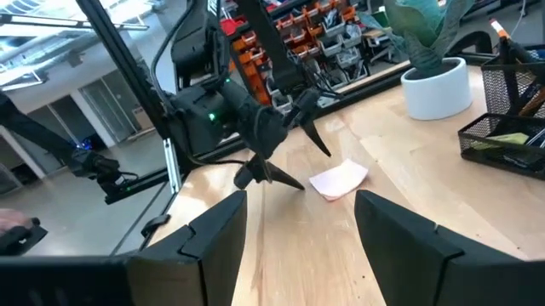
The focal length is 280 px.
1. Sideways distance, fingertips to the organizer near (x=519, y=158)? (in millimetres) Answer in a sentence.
To line the gripper up with the organizer near (x=519, y=158), it needs to move 248 millimetres to the right.
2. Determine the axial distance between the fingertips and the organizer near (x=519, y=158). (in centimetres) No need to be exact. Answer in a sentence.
Depth-wise, along the approach, the organizer near (x=519, y=158) lies in front of the fingers by 17 centimetres.
